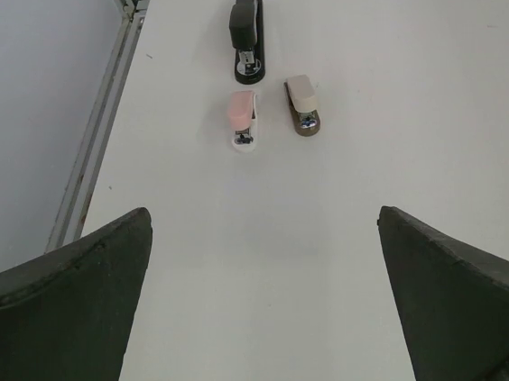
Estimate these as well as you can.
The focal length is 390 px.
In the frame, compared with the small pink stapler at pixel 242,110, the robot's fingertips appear lower.
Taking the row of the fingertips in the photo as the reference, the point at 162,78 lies above it.
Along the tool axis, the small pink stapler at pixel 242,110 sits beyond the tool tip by 0.207 m.
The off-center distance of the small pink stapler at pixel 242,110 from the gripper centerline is 0.024 m left.
